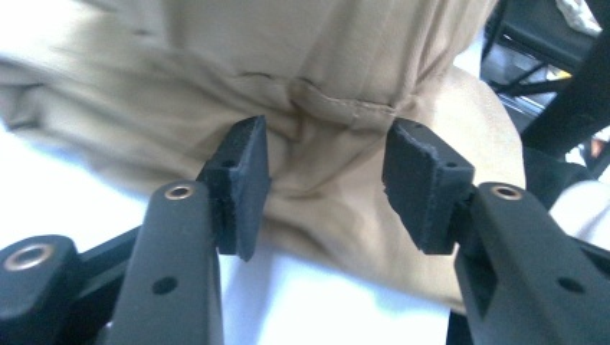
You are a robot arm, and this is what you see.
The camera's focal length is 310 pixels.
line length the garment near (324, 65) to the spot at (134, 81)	6.4 centimetres
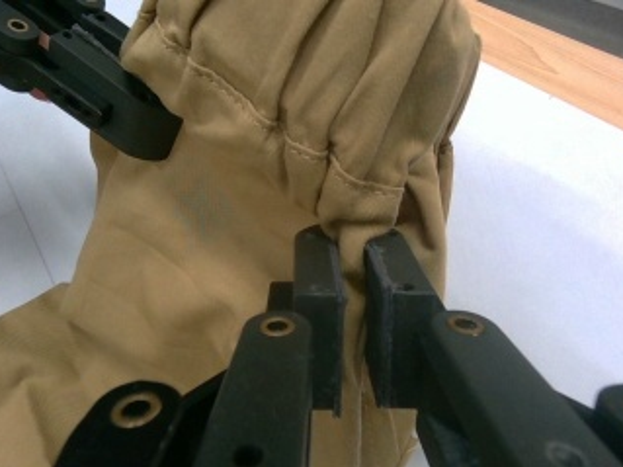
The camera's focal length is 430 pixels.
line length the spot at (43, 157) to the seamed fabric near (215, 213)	21.9 centimetres
